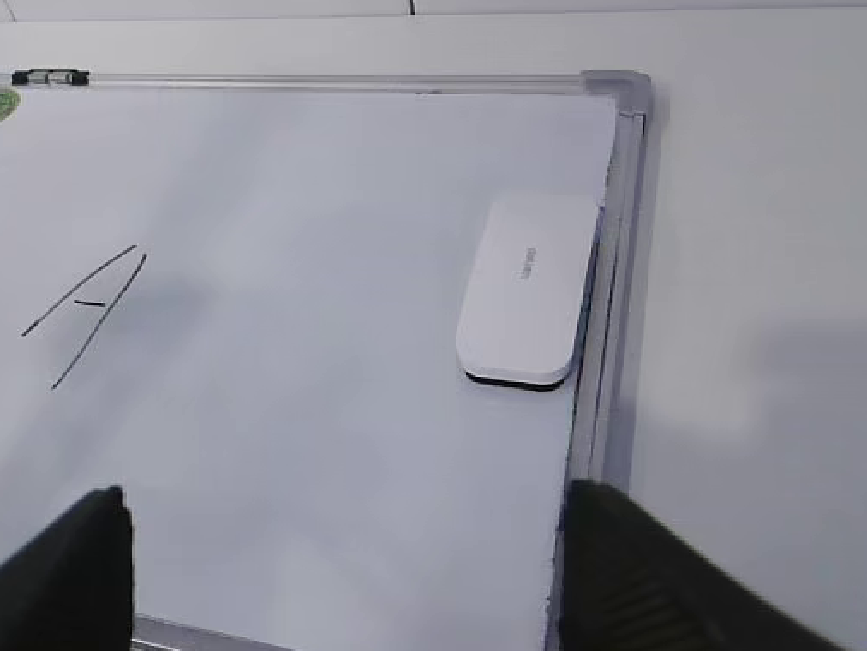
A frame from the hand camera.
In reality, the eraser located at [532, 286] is 6.3 centimetres wide.
